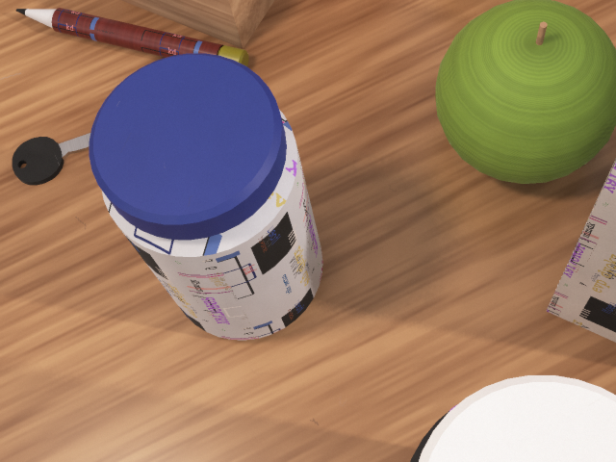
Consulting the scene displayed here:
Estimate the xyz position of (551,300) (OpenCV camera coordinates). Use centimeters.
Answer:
(9.1, 2.6, 32.2)

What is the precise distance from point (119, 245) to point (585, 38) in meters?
0.20

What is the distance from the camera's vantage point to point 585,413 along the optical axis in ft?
0.58

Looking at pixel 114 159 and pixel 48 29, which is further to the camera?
pixel 48 29

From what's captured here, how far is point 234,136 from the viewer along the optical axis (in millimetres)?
248

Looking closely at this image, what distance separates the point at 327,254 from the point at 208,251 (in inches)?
4.13

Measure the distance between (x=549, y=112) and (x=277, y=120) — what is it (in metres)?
0.11

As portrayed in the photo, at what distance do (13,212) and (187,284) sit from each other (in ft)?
0.44

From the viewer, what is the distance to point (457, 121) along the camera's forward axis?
12.69 inches

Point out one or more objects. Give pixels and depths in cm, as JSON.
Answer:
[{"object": "jar", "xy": [210, 192], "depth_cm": 24.1}, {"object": "marker", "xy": [129, 35], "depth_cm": 39.5}]

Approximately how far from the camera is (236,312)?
0.30m

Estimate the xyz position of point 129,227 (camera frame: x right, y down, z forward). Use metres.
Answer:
(-0.054, -0.001, 0.260)

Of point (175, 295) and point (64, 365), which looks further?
point (64, 365)

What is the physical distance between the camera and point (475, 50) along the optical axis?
0.31 metres

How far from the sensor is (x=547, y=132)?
12.06 inches

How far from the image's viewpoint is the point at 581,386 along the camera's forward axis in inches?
7.07

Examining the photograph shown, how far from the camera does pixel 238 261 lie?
0.871 feet

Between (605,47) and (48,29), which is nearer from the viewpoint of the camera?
(605,47)
